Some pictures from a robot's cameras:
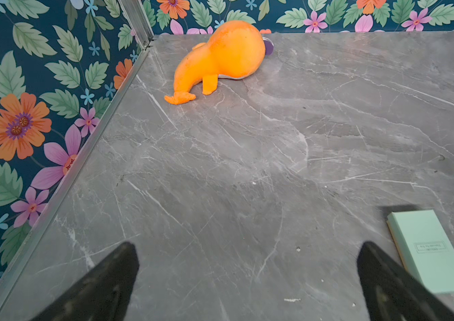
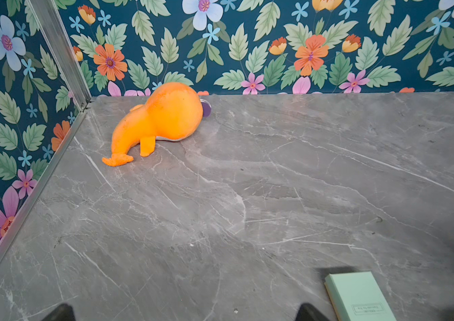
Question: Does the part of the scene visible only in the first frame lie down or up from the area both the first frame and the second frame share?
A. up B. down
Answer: B. down

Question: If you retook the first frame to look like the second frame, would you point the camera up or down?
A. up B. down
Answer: A. up

